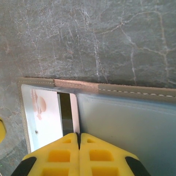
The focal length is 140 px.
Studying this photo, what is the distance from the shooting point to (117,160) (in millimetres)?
62

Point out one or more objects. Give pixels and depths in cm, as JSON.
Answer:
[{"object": "grey-blue panel", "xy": [137, 128], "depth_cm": 7.4}]

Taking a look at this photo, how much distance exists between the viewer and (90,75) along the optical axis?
90mm

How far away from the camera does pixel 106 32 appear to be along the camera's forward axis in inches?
2.98

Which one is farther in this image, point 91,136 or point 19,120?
point 19,120

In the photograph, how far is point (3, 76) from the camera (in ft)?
0.567

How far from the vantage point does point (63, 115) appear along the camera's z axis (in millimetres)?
106

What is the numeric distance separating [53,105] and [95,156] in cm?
5.4

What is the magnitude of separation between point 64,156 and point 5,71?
5.49 inches

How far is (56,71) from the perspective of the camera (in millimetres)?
109

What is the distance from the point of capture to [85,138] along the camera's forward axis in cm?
8.3

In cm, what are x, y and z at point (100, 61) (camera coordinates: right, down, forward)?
(0.7, -1.5, 8.2)

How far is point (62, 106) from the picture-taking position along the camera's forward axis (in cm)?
10.4

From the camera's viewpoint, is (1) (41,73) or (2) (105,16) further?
(1) (41,73)

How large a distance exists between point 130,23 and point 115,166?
0.208 ft

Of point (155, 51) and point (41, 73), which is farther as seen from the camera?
point (41, 73)

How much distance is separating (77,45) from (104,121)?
0.050m

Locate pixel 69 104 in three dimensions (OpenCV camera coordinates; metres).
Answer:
(-0.013, 0.012, 0.099)
